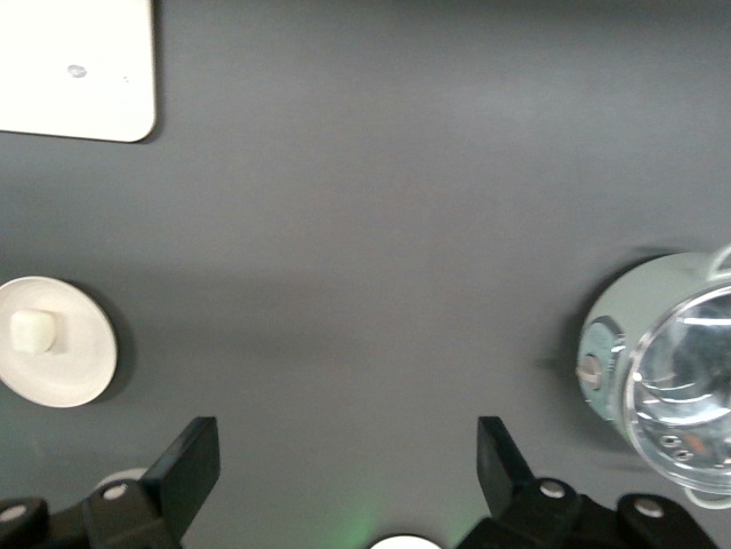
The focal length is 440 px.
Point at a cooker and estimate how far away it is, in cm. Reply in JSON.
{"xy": [668, 366], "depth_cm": 54.3}
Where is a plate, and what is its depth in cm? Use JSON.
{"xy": [86, 360], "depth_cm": 64.4}
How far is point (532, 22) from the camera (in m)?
0.501
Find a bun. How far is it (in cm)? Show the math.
Location: (33, 332)
Edges: (33, 310), (33, 353)
Size in pixels = 353 - 310 = 43 px
Real size ~ 6.0 cm
Distance from the camera = focal length * real size / size in pixels = 440 * 6.0 / 43 = 61.4 cm
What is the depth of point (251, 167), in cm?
56.5
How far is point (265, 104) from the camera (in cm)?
54.4
